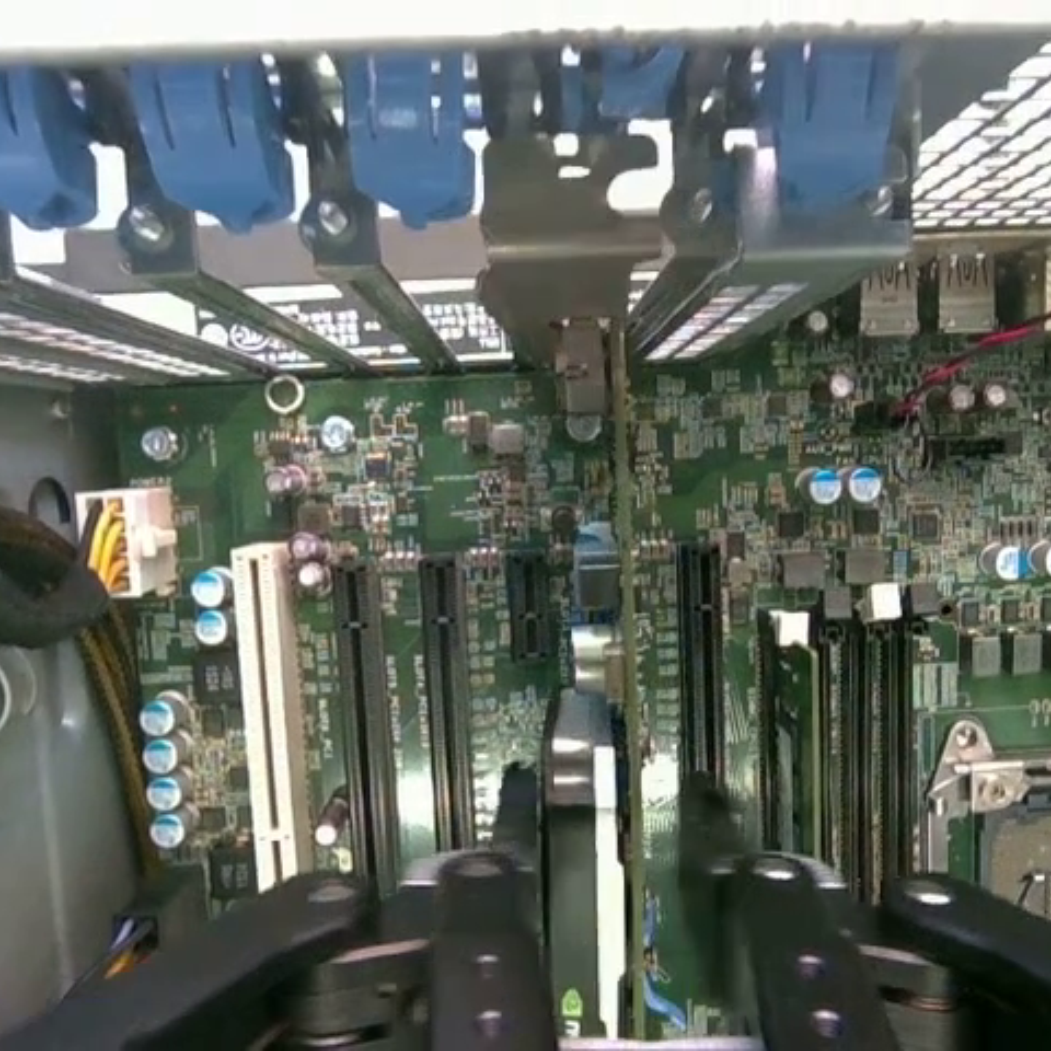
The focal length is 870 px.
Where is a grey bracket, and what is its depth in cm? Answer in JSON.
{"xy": [563, 252], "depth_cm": 9.6}
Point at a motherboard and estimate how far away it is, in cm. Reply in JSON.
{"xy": [938, 636], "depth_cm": 21.4}
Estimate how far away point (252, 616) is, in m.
0.20
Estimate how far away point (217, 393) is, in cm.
20.3
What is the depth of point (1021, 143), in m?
0.12
